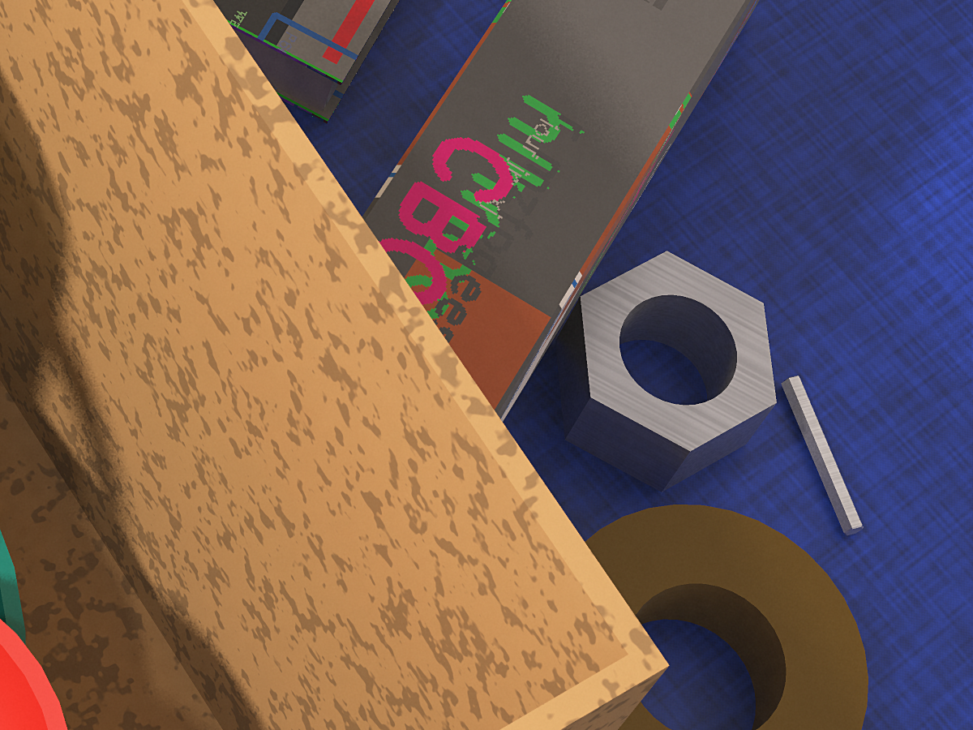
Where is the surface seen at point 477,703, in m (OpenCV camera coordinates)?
(-0.001, 0.051, 0.463)

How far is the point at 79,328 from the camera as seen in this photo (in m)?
0.54

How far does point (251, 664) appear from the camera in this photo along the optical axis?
21.30 inches

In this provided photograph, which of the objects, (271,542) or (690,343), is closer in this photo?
(271,542)

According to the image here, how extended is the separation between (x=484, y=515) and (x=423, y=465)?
15 millimetres

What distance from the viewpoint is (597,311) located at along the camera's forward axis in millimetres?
609

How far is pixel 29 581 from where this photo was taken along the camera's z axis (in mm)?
575

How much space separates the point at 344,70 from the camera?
0.62 metres

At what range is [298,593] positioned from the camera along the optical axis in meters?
0.51

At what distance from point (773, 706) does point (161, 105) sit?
0.630 feet

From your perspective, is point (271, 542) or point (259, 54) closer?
point (271, 542)

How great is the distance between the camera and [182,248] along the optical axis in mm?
482

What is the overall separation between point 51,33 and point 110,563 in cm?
12.8

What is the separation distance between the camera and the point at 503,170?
21.46 inches

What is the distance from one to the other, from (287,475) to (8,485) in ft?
0.37

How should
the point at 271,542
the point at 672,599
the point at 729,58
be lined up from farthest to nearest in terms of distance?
the point at 729,58 > the point at 672,599 > the point at 271,542

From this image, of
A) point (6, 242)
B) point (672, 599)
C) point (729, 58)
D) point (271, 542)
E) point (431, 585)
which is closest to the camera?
point (431, 585)

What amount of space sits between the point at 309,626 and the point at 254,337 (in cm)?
6.0

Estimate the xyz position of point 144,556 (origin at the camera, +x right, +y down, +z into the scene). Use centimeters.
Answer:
(-6.3, 3.5, 56.4)

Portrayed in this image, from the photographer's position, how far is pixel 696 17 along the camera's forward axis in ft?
1.87

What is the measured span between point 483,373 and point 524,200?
0.04 meters

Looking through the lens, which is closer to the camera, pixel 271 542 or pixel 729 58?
pixel 271 542

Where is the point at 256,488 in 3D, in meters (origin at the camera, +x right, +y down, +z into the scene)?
(-0.038, 0.020, 0.501)
